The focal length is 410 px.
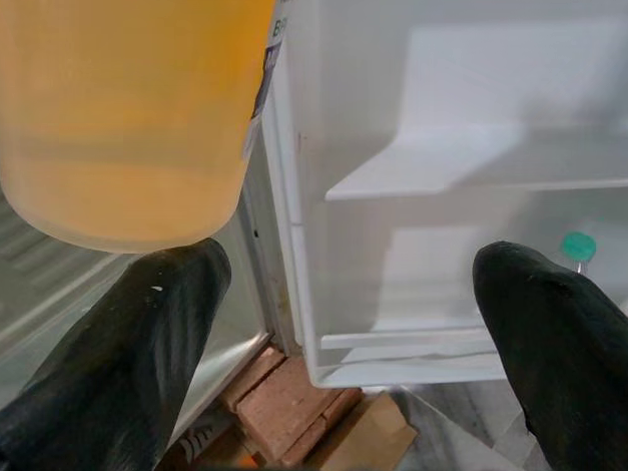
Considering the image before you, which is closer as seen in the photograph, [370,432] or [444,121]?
[444,121]

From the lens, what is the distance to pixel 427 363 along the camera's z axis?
1.828 feet

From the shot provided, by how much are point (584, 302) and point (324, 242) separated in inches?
16.43

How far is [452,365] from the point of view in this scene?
0.556 m

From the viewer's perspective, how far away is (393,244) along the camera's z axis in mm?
494

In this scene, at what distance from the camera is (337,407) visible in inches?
29.09

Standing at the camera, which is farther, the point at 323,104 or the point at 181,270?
the point at 323,104

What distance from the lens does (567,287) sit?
72 millimetres

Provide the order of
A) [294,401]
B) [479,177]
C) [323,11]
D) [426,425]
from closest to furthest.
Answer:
1. [323,11]
2. [479,177]
3. [294,401]
4. [426,425]

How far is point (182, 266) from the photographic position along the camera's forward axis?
7.9 centimetres

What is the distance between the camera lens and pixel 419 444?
2.619ft

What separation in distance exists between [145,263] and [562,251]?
0.505m

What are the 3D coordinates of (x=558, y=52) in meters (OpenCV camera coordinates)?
(0.194, -0.145, 0.316)

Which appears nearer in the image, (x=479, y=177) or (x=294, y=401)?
(x=479, y=177)

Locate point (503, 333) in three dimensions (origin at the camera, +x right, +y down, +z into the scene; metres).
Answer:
(0.041, 0.021, 0.087)

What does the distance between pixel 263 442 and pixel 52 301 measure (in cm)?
38.7

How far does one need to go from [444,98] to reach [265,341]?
1.631 ft

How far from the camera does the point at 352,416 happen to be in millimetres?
774

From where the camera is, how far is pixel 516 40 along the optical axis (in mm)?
308

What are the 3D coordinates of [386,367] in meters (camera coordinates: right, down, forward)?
(0.101, 0.185, 0.564)

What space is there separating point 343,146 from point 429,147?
0.079 m

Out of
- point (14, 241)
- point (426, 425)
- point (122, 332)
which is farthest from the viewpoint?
point (426, 425)

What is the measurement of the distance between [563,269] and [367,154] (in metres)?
0.300
